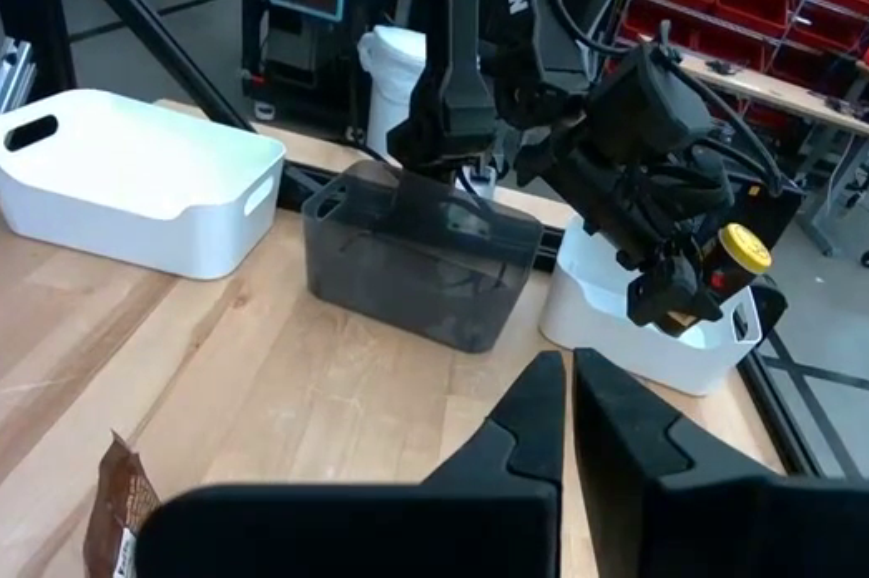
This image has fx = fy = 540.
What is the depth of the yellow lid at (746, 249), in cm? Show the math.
Real span ≈ 4.6 cm
Endpoints: (724, 227), (766, 269)
Apparent span = √((766 − 724)² + (269 − 227)²) = 59 px
Depth = focal length × real span ÷ apparent span = 540 × 4.6 ÷ 59 = 42.1 cm
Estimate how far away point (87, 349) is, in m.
0.369
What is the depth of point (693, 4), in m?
3.699
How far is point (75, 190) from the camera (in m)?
0.409
